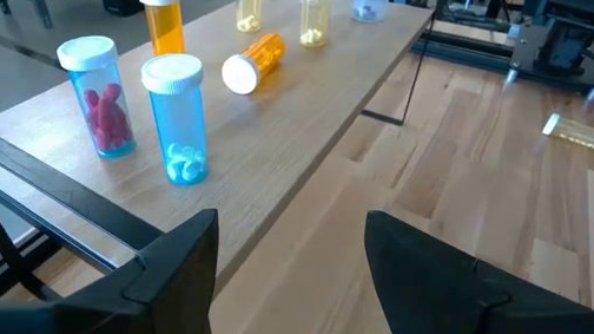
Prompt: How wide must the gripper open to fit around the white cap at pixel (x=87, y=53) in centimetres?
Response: The real width of the white cap at pixel (x=87, y=53) is roughly 2.7cm.

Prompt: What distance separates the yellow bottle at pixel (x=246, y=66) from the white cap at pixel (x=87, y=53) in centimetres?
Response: From the yellow bottle at pixel (x=246, y=66) to the white cap at pixel (x=87, y=53) it is 10.6cm.

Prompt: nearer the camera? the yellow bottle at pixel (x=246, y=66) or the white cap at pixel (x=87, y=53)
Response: The nearer to the camera, of the yellow bottle at pixel (x=246, y=66) and the white cap at pixel (x=87, y=53), is the white cap.

